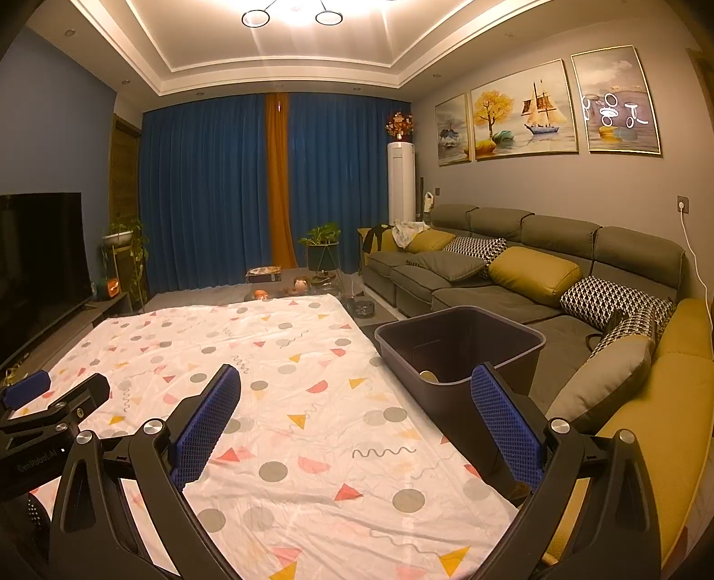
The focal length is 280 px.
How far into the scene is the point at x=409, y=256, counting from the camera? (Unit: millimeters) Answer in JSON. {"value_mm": 2483}
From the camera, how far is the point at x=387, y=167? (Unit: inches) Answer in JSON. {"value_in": 138}
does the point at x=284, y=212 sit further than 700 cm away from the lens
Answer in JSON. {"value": false}
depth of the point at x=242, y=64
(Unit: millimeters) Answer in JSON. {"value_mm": 2183}
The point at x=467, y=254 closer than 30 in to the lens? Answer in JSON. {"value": false}
